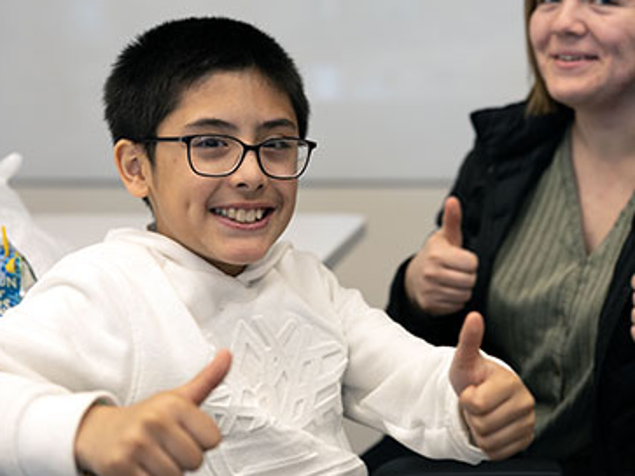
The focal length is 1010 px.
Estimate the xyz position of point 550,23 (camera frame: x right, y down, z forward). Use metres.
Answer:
(0.39, -0.36, 1.67)

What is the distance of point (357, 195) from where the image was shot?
118 inches

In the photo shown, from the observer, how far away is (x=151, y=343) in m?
1.05

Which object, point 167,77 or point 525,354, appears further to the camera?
point 525,354

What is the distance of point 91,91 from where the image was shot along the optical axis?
10.3 ft

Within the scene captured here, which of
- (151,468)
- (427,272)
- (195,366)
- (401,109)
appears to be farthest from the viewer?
(401,109)

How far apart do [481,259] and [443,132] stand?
4.08 feet

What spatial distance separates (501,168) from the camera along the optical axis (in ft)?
5.88

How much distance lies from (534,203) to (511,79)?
115 cm

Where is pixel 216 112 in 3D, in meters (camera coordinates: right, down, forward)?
(-0.11, -0.14, 1.12)

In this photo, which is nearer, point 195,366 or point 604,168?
point 195,366

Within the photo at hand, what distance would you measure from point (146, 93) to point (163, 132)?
6 cm

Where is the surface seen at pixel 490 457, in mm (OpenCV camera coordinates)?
(192, 244, 1124)

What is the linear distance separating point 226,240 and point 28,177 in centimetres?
223

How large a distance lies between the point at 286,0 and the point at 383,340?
191 cm

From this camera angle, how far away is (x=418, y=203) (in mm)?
2953

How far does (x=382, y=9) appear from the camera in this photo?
2.90 metres

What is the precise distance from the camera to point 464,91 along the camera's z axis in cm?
288

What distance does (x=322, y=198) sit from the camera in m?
3.01

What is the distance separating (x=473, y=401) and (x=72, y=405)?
1.40 feet

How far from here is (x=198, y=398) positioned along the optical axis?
2.88ft

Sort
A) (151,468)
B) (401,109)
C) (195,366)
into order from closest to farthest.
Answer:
(151,468), (195,366), (401,109)

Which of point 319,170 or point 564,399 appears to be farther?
point 319,170
